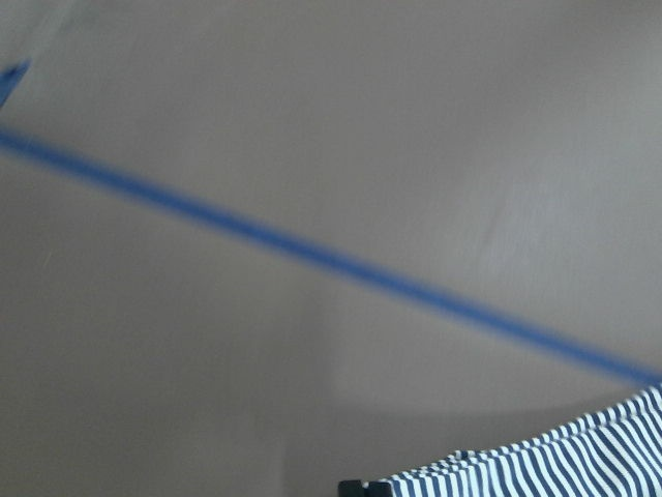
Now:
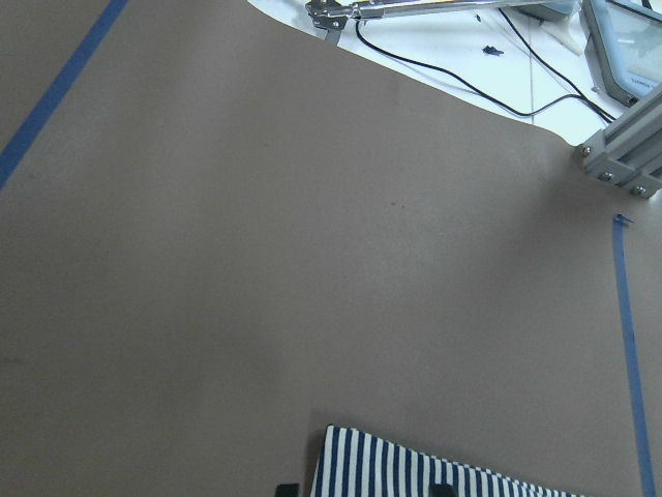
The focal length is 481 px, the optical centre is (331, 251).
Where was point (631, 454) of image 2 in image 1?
out of view
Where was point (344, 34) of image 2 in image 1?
out of view
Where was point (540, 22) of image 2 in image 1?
out of view
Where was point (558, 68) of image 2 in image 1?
out of view
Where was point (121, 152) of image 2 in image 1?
out of view
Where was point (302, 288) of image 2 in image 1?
out of view
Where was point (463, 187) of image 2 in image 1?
out of view
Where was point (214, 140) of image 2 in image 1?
out of view
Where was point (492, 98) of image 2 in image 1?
out of view
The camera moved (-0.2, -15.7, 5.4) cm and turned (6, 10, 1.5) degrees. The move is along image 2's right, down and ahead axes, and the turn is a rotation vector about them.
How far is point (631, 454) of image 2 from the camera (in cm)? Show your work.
In image 1: out of view, so can't triangulate
Depth by eye ≈ 29.5 cm
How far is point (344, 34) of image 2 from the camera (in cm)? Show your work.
In image 1: out of view, so can't triangulate
Depth by eye ≈ 54.6 cm
